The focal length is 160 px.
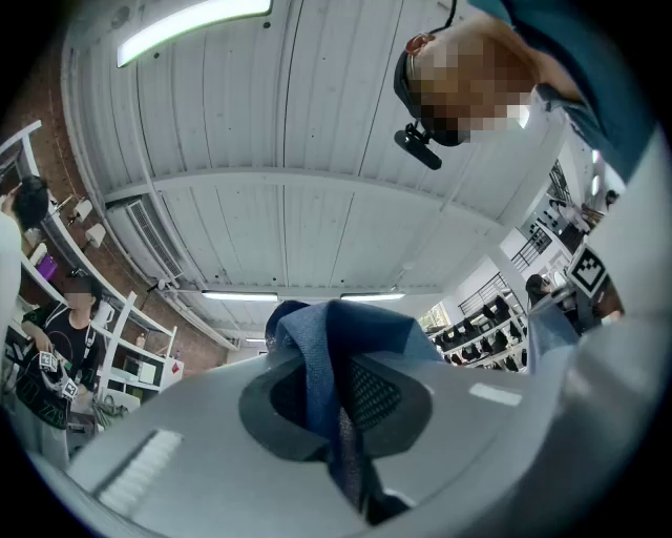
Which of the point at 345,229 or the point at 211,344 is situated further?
the point at 211,344

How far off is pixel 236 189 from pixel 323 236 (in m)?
1.168

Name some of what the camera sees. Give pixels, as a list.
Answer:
- blue cloth (327, 358)

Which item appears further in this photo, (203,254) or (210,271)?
(210,271)

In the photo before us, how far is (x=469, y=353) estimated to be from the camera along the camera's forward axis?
2.003m

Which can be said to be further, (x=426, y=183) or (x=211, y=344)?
(x=211, y=344)

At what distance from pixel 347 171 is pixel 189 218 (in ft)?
6.427

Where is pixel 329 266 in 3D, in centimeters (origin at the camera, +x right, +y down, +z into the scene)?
(-6.3, 0.6, 250.0)

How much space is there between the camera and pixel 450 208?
1600mm

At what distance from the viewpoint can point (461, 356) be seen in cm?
220.7

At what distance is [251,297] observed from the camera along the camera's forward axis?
89.36 inches

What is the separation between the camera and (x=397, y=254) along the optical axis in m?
2.465

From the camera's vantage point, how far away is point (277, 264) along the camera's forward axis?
7.663 ft

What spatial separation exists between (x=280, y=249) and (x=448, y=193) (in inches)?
92.84

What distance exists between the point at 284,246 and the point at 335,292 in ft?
4.344

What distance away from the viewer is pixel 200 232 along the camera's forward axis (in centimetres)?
171.2

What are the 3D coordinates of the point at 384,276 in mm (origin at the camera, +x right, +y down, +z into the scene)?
(971, 205, 2894)

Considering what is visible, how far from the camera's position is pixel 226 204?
1.516m
